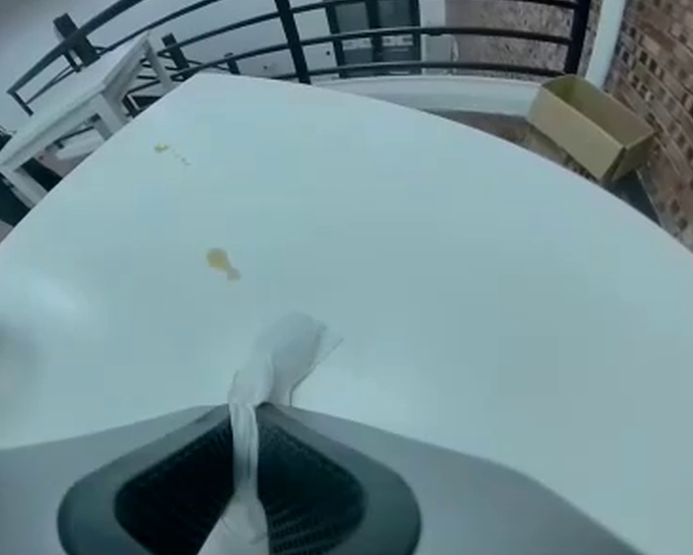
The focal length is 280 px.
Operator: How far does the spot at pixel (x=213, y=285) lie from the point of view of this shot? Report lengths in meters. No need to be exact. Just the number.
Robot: 0.14
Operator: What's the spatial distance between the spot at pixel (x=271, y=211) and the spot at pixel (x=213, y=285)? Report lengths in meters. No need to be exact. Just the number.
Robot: 0.06
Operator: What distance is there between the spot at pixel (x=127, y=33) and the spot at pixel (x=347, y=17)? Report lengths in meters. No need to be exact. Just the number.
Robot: 4.05
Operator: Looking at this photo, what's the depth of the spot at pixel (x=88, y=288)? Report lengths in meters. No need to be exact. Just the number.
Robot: 0.15
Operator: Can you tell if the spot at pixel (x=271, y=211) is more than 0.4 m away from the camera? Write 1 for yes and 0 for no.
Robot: 0
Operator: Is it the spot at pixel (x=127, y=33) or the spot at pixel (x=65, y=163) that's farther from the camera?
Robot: spot at pixel (x=127, y=33)
